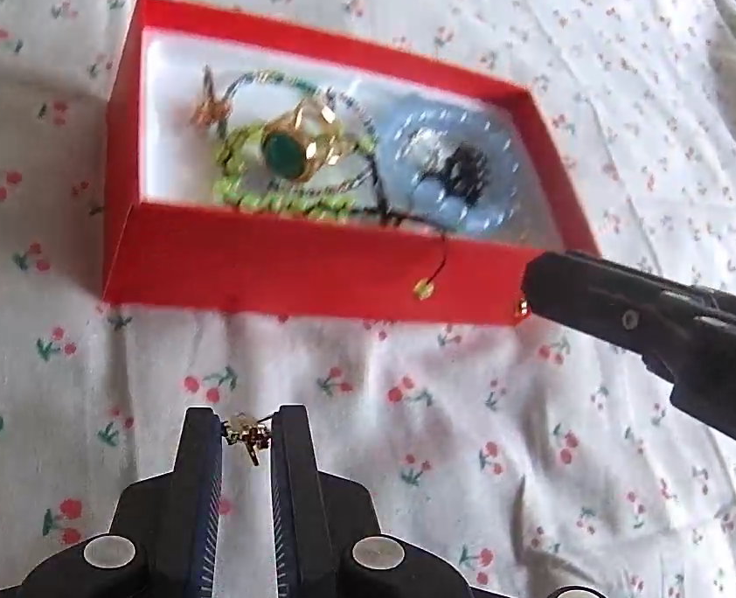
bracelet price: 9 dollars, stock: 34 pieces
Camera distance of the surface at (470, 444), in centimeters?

24.6 centimetres or so.

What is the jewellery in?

An open red box

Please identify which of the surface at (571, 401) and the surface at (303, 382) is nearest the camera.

The surface at (303, 382).

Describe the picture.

Black gripper jaws hold a small gold-coloured item in front of an open red box of jewellery on a white cloth with a cherry pattern.

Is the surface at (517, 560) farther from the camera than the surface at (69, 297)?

Yes.

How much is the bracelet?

The bracelet costs 9 dollars.

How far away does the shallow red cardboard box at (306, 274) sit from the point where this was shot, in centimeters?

About 20.8 centimetres from the camera.

